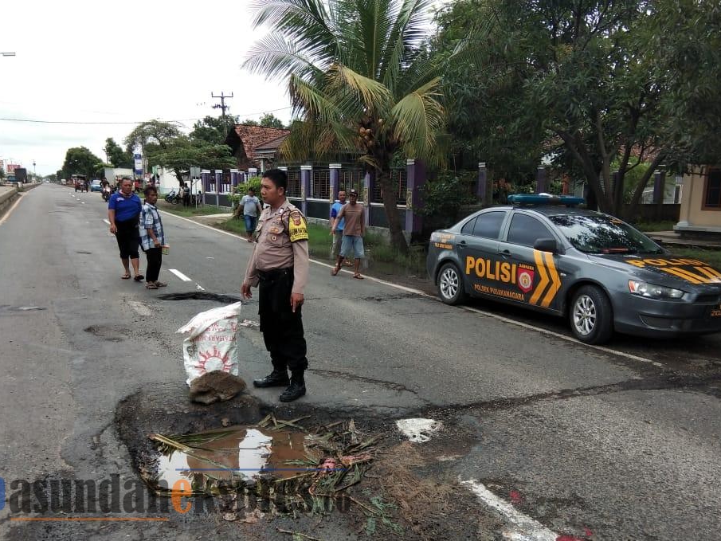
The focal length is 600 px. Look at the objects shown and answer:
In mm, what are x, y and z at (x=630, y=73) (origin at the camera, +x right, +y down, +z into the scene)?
(4614, -3362, 10072)

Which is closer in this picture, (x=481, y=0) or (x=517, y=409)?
(x=517, y=409)

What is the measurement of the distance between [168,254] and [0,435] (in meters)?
10.2

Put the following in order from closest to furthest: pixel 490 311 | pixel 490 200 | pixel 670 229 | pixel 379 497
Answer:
pixel 379 497 < pixel 490 311 < pixel 490 200 < pixel 670 229

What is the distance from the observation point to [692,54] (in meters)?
6.76

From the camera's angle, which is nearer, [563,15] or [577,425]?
[577,425]

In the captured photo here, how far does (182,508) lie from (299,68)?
11776 mm

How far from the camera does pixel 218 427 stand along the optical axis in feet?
13.8

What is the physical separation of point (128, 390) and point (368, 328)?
3.13m

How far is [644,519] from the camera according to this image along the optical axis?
308 cm

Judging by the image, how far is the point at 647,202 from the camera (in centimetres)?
2605

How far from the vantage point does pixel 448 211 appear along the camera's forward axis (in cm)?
1585

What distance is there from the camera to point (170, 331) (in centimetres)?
683

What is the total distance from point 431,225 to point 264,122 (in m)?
55.3

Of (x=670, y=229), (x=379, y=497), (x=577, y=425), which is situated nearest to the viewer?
(x=379, y=497)

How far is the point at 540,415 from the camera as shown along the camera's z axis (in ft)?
14.8

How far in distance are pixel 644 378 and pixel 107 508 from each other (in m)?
4.63

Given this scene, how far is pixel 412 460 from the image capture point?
12.2 ft

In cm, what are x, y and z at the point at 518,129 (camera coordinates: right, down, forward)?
(277, -247, 1039)

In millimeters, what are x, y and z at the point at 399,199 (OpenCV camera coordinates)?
(1155, -2094, 17557)

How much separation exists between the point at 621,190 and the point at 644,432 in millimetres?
8393

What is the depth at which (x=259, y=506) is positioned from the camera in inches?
126

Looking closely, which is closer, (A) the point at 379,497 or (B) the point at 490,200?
(A) the point at 379,497
